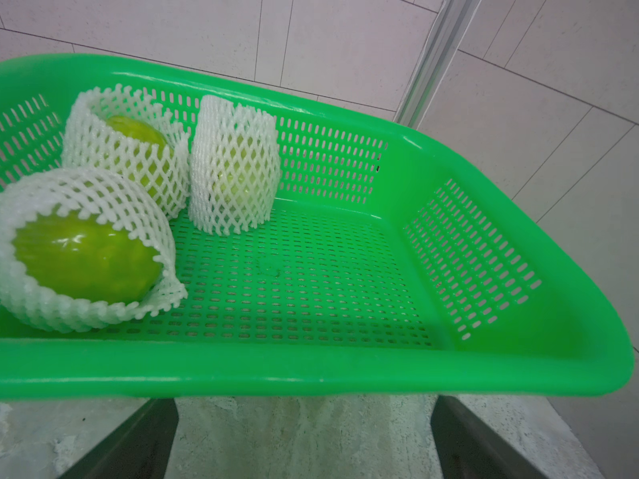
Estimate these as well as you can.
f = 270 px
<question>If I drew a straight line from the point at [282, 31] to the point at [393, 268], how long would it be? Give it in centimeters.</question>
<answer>32.2 cm or so.</answer>
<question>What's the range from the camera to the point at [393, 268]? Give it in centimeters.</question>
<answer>27.0 cm.</answer>
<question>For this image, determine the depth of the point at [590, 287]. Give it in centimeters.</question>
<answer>About 16.6 cm.</answer>
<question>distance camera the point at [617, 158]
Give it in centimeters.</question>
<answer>21.6 cm.</answer>
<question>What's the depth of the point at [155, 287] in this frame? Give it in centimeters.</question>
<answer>Close to 15.4 cm.</answer>
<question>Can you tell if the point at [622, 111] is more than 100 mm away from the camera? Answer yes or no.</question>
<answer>yes</answer>
